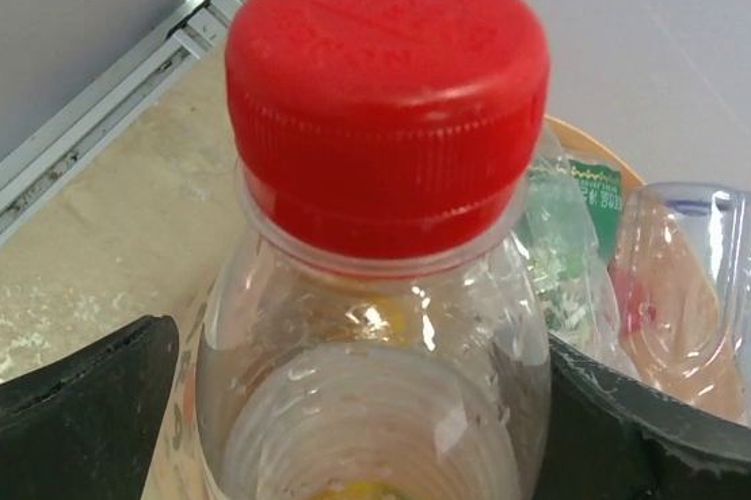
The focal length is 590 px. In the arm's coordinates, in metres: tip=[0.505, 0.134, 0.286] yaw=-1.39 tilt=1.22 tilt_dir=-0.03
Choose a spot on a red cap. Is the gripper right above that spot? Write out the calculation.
Red cap: at (412, 107)
Spot straight below the gripper: (145, 381)
Gap right in the picture ~ -0.030 m (measured in the arm's xy plane; from this camera angle, the point appears right of the landing spot)
Gap up in the picture ~ 0.014 m
Picture right, in the arm's axes = (cos(yaw), sin(yaw)) = (cos(-1.39), sin(-1.39)) = (0.180, -0.984)
Picture up, in the arm's axes = (-sin(yaw), cos(yaw)) = (0.984, 0.180)
Move = gap right * picture right + gap up * picture up = -0.030 * (0.180, -0.984) + 0.014 * (0.984, 0.180) = (0.008, 0.032) m
New position = tip + move = (0.505, 0.134) + (0.008, 0.032) = (0.513, 0.166) m
Distance to move = sqrt(0.008**2 + 0.032**2) = 0.033 m
Lined up (within 0.02 m)? 0.033 >= 0.02, so no
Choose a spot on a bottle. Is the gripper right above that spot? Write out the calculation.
Bottle: at (373, 365)
Spot straight below the gripper: (145, 381)
Gap right in the picture ~ -0.014 m (measured in the arm's xy plane; from this camera angle, the point appears right of the landing spot)
Gap up in the picture ~ -0.015 m (measured in the arm's xy plane; from this camera angle, the point appears above the landing spot)
Picture right, in the arm's axes = (cos(yaw), sin(yaw)) = (cos(-1.39), sin(-1.39)) = (0.180, -0.984)
Picture up, in the arm's axes = (-sin(yaw), cos(yaw)) = (0.984, 0.180)
Move = gap right * picture right + gap up * picture up = -0.014 * (0.180, -0.984) + (-0.015) * (0.984, 0.180) = (-0.017, 0.011) m
New position = tip + move = (0.505, 0.134) + (-0.017, 0.011) = (0.488, 0.145) m
Distance to move = sqrt((-0.017)**2 + 0.011**2) = 0.02025 m
Lined up (within 0.02 m)? 0.02025 >= 0.02, so no
